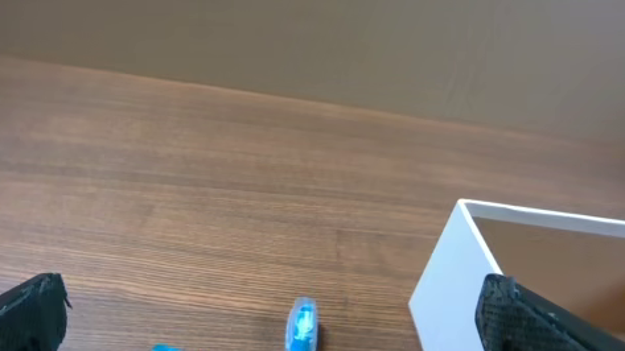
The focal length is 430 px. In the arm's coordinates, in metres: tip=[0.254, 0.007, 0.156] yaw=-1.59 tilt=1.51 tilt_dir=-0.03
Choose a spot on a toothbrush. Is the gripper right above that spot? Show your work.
Toothbrush: pixel (301, 331)
Where the gripper would land: below the picture
Error right in the picture ≈ 0.044 m
Error up in the picture ≈ 0.108 m
Picture right, in the arm's axes = (cos(yaw), sin(yaw)) = (cos(-1.59), sin(-1.59)) = (-0.019, -1.000)
Picture up, in the arm's axes = (-sin(yaw), cos(yaw)) = (1.000, -0.019)
Move = error right · picture right + error up · picture up = 0.044 · (-0.019, -1.000) + 0.108 · (1.000, -0.019) = (0.107, -0.046) m
Goal = tip + move = (0.254, 0.007) + (0.107, -0.046) = (0.361, -0.039) m
Length of the move = √(0.107² + (-0.046)²) = 0.116 m
Lined up (within 0.02 m)? 0.116 ≥ 0.02, so no
